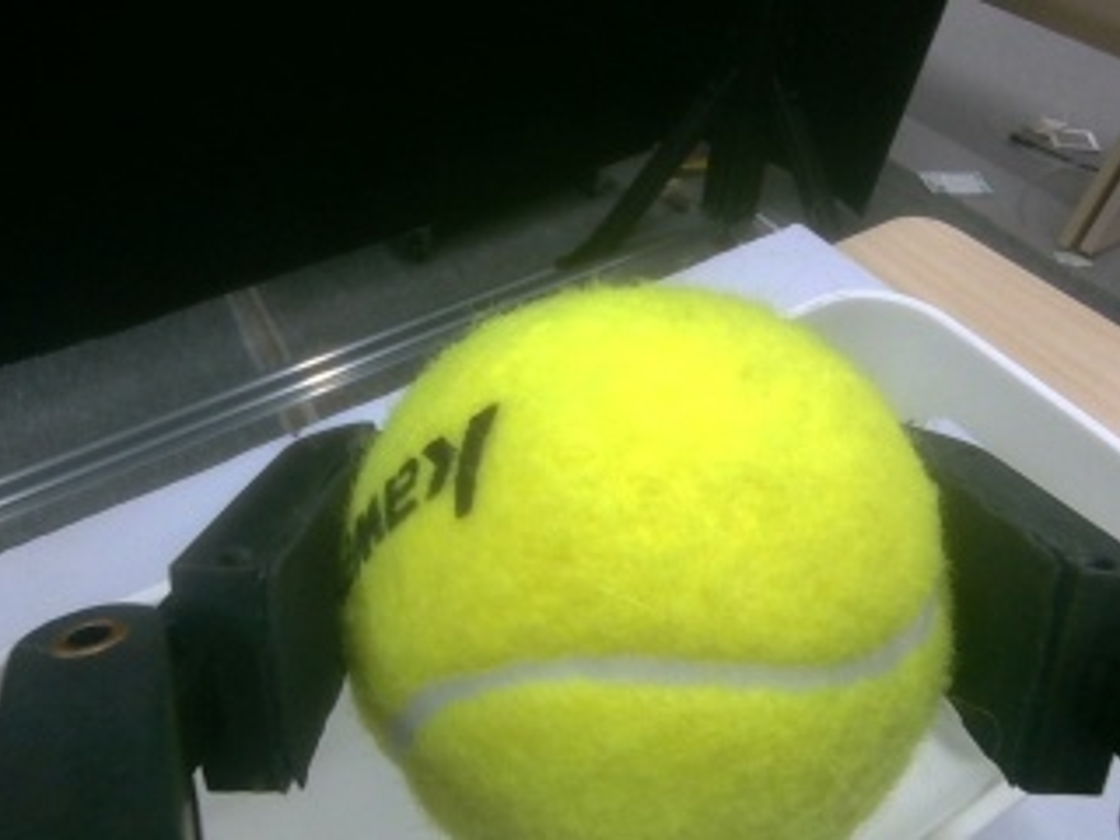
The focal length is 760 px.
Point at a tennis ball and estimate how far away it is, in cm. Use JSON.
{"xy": [649, 638], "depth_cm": 5.1}
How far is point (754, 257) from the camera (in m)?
0.345
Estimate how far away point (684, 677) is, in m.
0.052
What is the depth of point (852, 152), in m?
1.349
